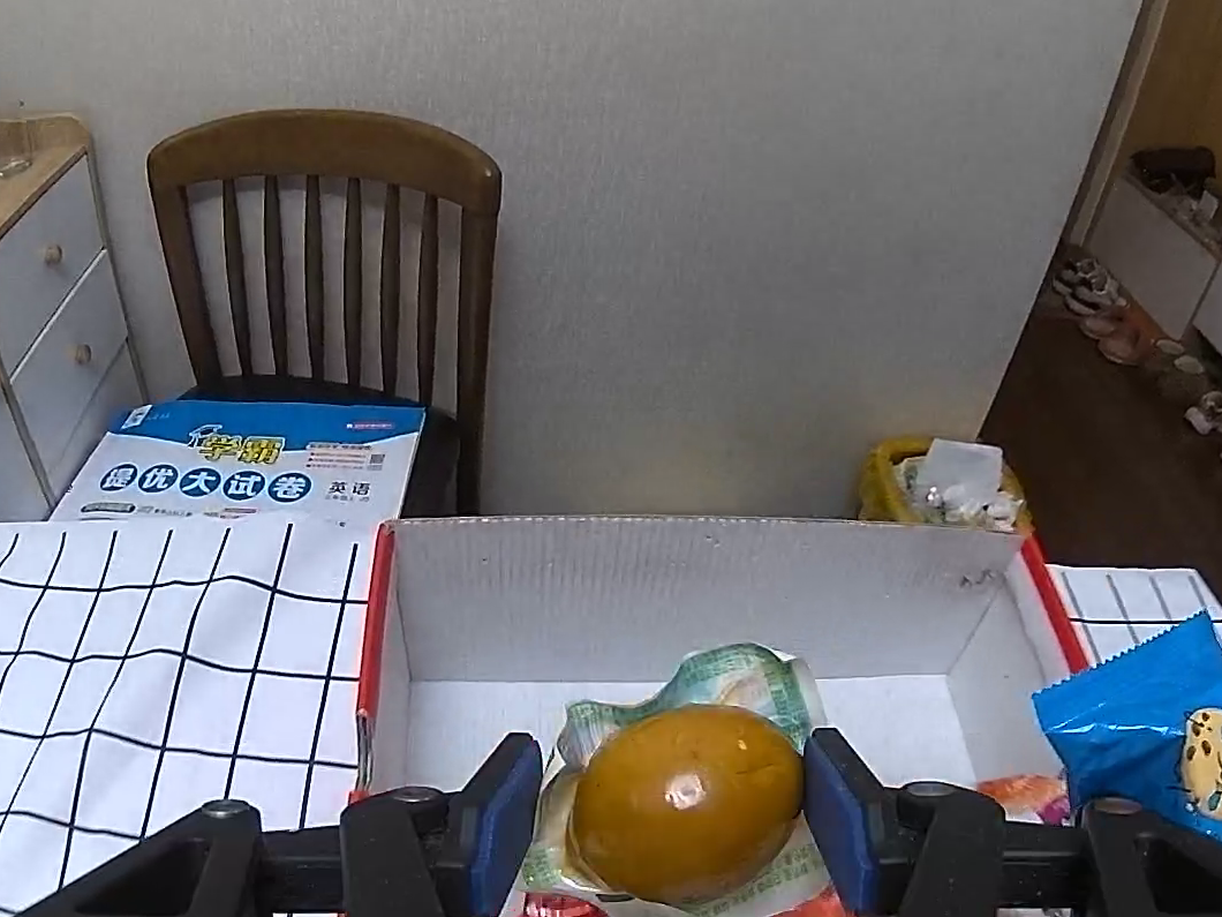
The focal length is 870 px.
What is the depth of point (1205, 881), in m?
0.073
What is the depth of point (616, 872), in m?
0.131
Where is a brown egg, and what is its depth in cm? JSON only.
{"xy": [691, 798], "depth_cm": 12.7}
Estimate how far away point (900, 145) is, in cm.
96.1
